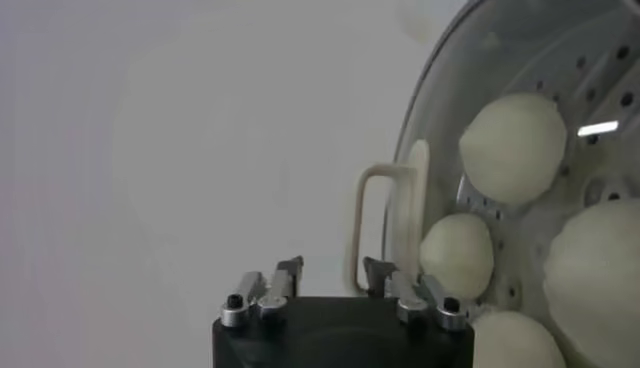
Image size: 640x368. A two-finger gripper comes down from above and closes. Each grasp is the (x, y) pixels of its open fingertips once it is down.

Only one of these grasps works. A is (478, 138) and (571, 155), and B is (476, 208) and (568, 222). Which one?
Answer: A

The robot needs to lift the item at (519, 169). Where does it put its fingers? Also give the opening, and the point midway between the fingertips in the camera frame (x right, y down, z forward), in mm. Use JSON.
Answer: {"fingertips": [[488, 202], [542, 90]], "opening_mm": 85, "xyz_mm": [134, -24, 228]}

